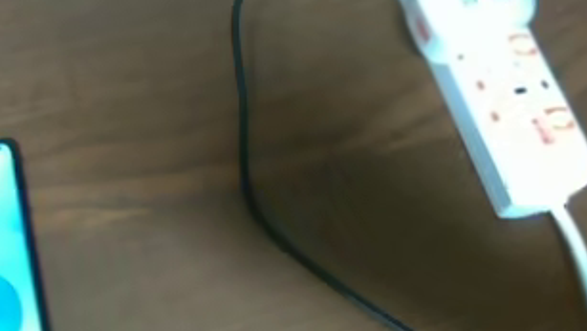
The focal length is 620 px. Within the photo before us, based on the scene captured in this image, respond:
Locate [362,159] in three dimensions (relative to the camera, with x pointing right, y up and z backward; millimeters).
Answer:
(42, 3, -394)

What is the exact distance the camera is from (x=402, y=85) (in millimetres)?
417

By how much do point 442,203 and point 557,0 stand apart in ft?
0.597

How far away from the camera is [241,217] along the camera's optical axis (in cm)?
37.1

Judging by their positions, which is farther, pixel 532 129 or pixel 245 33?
pixel 245 33

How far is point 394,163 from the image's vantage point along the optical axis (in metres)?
0.394

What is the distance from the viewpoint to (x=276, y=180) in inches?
15.07

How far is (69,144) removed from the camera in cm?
38.1

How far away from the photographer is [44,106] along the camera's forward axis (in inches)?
15.35

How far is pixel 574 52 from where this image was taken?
0.441 meters

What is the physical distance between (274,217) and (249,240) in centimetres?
2.1

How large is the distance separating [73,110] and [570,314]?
32.6 centimetres

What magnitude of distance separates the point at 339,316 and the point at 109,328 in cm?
13.1

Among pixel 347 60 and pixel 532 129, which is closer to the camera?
pixel 532 129

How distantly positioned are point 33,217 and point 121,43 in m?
0.130

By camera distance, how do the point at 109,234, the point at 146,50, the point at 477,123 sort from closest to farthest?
the point at 109,234, the point at 477,123, the point at 146,50

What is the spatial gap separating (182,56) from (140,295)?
0.527 feet

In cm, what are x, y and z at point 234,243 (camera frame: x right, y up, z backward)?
(-3.5, -4.7, -36.4)

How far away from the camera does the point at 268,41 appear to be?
423 mm

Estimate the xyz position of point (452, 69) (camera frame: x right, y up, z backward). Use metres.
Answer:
(0.098, 0.058, -0.399)

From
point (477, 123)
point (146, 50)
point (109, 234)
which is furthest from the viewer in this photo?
point (146, 50)

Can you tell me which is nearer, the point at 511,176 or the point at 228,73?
the point at 511,176

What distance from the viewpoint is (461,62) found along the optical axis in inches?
15.53
